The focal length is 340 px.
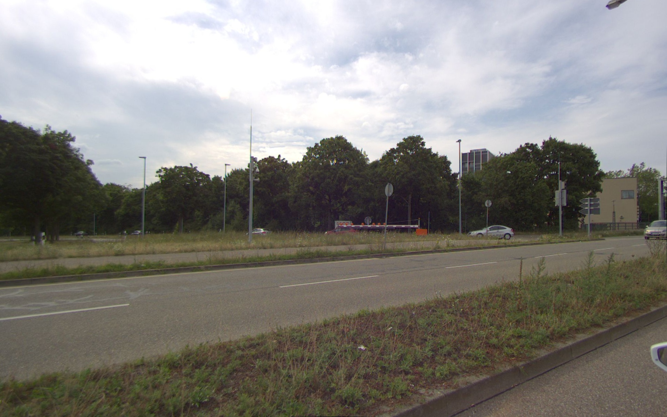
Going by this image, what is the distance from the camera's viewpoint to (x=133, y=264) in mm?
9930

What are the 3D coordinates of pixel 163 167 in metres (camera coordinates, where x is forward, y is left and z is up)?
(39.54, 19.94, 4.81)

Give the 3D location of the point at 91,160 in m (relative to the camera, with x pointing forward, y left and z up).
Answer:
(42.36, 30.24, 6.00)

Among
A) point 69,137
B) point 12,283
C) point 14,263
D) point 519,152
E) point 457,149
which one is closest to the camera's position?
point 12,283

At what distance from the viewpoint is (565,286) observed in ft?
18.7

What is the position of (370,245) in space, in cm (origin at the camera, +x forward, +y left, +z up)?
(1533, -156, -147)

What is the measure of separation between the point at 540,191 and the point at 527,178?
2.17 metres

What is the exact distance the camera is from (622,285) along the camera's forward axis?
6350mm

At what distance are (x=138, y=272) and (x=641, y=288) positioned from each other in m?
11.4

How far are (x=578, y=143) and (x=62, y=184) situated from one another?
61.5 metres

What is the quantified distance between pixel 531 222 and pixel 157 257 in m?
51.4

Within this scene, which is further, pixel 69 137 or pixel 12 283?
pixel 69 137

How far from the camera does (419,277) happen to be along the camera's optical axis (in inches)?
335

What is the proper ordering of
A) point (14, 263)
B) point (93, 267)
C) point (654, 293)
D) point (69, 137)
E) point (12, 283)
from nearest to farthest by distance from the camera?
point (654, 293) < point (12, 283) < point (93, 267) < point (14, 263) < point (69, 137)

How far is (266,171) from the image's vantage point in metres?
50.1

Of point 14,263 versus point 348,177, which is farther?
point 348,177

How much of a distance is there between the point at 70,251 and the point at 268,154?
137 ft

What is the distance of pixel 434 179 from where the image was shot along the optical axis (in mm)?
40440

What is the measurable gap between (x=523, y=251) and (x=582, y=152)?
38.1m

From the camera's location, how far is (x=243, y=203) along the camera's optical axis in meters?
73.8

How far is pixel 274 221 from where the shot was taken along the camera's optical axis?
168 ft

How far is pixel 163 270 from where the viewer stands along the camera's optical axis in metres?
10.0
